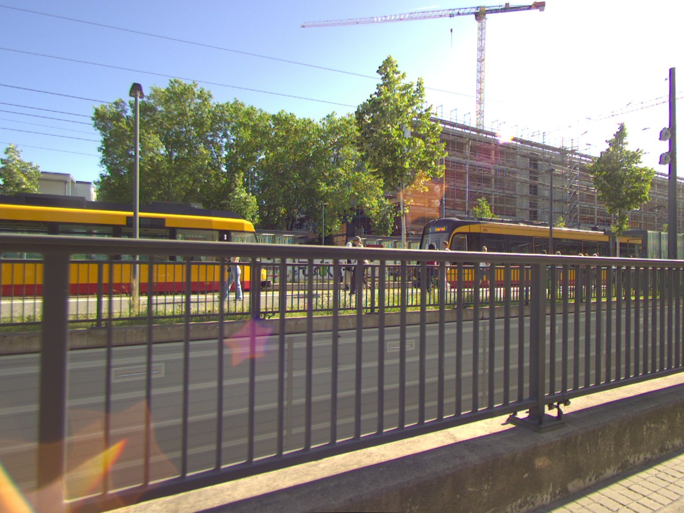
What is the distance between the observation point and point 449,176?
59.7 meters

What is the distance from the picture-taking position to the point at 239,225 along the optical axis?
55.6ft

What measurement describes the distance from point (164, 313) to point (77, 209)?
867 centimetres

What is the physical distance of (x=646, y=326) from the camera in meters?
3.26

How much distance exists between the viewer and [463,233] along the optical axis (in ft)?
62.0

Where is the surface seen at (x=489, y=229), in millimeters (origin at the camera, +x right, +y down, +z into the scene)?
(6883, -1196, 19390)

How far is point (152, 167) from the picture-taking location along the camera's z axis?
47.2 meters

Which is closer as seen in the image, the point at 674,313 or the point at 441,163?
the point at 674,313

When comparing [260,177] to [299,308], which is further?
[260,177]

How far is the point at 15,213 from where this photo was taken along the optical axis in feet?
44.4

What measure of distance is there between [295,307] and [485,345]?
4.80 m

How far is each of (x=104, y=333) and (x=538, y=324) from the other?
20.2 ft

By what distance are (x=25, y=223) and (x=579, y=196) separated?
82.0 metres

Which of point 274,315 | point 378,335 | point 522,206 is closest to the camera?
point 274,315

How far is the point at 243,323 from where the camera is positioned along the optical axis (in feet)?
24.2

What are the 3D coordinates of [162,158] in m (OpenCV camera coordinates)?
(-22.45, -11.80, 53.68)

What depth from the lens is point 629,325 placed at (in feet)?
10.3

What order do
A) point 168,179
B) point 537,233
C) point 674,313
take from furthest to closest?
1. point 168,179
2. point 537,233
3. point 674,313

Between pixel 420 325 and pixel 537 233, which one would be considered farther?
pixel 537 233

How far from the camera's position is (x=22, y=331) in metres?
6.12

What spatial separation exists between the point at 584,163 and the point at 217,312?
15174 millimetres

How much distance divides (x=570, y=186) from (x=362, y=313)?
71.8 metres

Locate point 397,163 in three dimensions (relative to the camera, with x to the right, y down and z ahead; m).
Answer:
(1.42, -2.26, 10.65)
